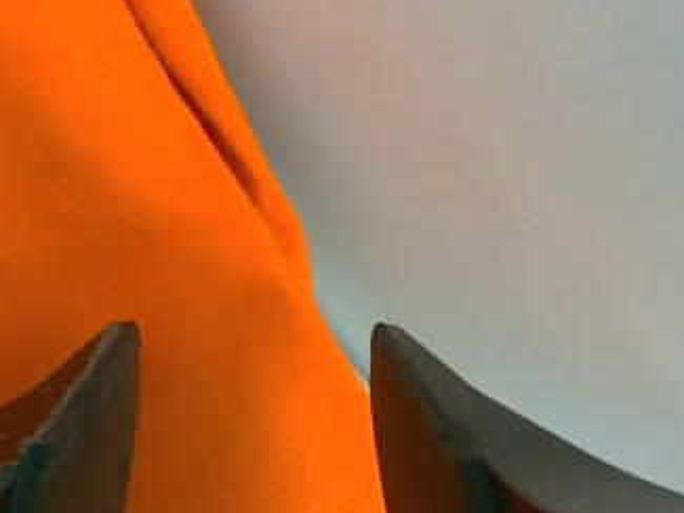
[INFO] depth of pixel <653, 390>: 16 cm
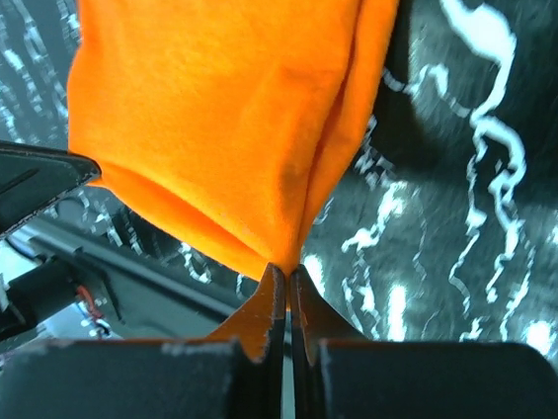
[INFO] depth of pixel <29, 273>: 47 cm
